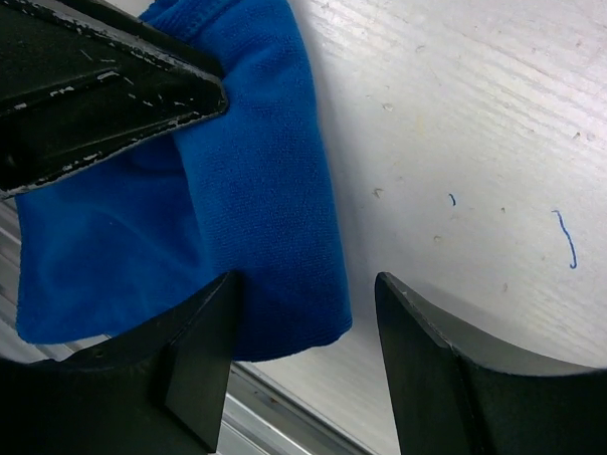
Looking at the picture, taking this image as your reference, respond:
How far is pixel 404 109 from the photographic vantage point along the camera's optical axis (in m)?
0.162

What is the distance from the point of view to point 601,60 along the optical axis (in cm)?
13.5

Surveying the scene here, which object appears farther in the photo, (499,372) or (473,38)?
(473,38)

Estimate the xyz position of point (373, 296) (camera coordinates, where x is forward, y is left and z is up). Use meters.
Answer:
(0.181, -0.032, -0.032)

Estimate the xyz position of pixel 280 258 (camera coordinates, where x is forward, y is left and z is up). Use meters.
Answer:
(0.149, 0.008, -0.012)

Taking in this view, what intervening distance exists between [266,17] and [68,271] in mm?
159

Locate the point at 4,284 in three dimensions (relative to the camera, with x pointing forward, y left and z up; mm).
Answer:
(272, 206, -40)

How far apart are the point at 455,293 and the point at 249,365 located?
4.52 inches

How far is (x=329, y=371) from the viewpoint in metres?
0.197

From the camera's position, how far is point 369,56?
6.42 inches

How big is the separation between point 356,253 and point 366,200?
2.5 cm

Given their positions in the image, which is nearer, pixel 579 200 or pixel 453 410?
pixel 453 410

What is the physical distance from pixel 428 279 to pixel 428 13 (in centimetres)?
10.7

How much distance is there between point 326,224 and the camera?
15.2cm

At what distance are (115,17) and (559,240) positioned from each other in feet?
0.600

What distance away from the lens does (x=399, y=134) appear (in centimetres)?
16.4

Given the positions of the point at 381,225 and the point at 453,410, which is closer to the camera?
the point at 453,410

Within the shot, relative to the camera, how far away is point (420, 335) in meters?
0.091

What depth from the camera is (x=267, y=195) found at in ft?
0.490

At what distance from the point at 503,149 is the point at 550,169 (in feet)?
0.060

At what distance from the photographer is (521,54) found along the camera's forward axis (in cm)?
14.4

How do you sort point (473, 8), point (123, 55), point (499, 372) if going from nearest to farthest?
point (499, 372)
point (123, 55)
point (473, 8)

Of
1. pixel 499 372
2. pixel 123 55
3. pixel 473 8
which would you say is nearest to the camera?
pixel 499 372
